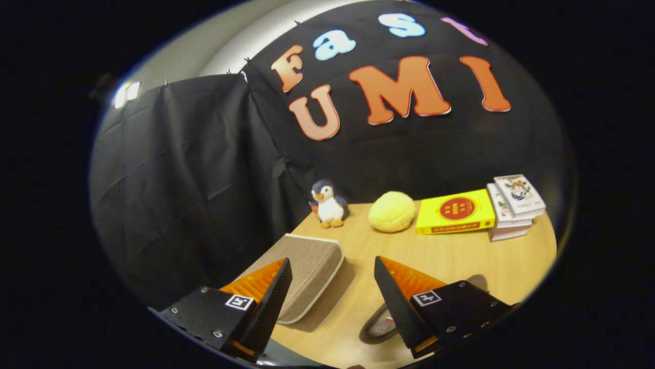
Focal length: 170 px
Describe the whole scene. A light wooden table holds a plush penguin, a pale yellow round object, a bright yellow box-like item, a stack of white book-like items and a brown fabric-looking case. Black cloth hangs behind it, with large colorful letters on it, including the word UMI. Two black and orange gripper fingers reach in from the bottom.
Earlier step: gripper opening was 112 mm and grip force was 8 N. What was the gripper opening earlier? The gripper opening was 112 mm.
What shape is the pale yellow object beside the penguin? Roughly round, like a ball.
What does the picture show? A fisheye view past two gripper fingers shows a wooden table with a plush penguin and other items in front of a black cloth backdrop.
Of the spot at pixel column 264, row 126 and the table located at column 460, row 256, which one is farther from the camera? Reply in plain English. The spot at pixel column 264, row 126, I'd say.
